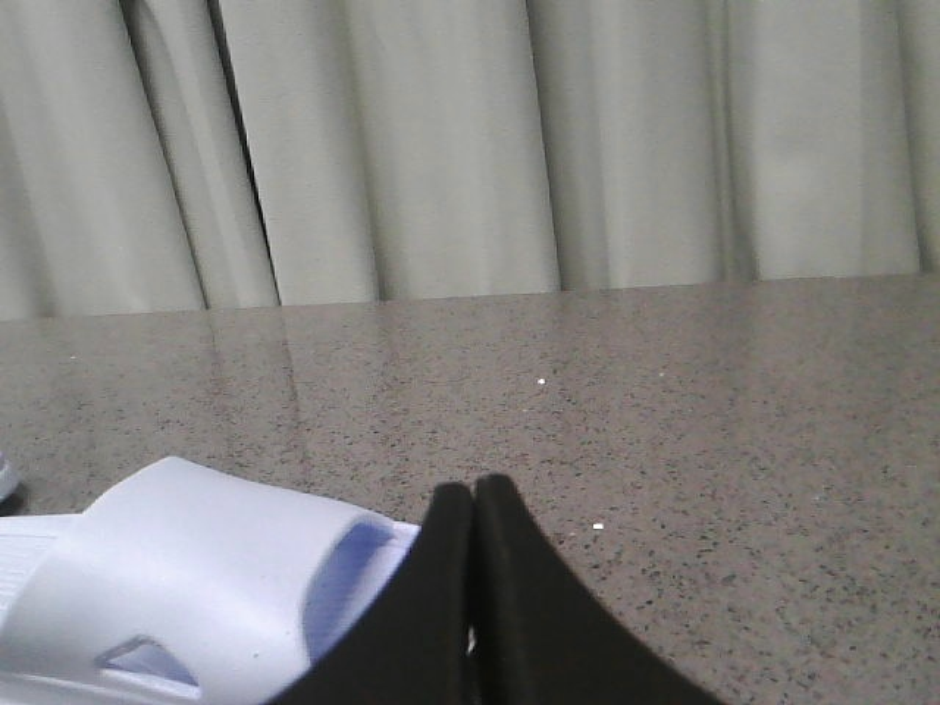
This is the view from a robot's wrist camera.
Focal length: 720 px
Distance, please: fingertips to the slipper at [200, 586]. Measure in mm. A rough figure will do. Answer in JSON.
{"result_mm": 127}
